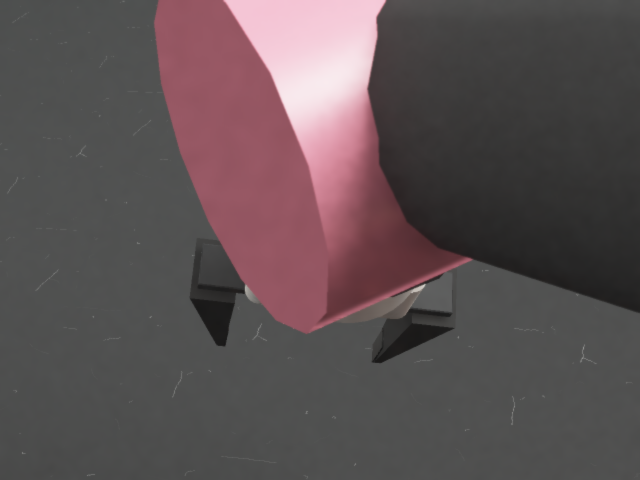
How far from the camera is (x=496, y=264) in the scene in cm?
28.3

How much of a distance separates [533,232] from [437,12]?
0.06 m

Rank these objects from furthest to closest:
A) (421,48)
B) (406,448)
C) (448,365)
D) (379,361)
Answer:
(448,365), (406,448), (379,361), (421,48)

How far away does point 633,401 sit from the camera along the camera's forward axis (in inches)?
27.92

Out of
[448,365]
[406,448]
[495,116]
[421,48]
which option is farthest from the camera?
[448,365]

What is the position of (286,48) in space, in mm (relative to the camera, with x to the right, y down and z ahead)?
(-8, -47, 279)

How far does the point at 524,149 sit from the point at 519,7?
32mm

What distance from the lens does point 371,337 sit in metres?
0.78

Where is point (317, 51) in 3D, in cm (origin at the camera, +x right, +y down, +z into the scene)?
(-0.1, -4.7, 28.0)

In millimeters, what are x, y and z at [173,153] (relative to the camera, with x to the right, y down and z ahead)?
(-129, -76, 1001)

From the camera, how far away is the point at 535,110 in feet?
0.73

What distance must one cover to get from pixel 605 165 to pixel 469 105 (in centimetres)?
4.4

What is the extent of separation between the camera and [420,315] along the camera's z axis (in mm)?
501

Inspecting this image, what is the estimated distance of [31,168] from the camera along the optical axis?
1004mm

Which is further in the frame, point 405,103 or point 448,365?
point 448,365

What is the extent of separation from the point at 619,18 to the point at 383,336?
1.217 ft

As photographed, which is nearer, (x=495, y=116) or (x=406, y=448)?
(x=495, y=116)

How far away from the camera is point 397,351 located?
55.8cm

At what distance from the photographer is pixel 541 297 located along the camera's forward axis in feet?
2.62

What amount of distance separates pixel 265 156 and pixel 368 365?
0.47m

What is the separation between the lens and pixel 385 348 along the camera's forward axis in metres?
0.56

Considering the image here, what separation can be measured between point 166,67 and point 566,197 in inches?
6.67
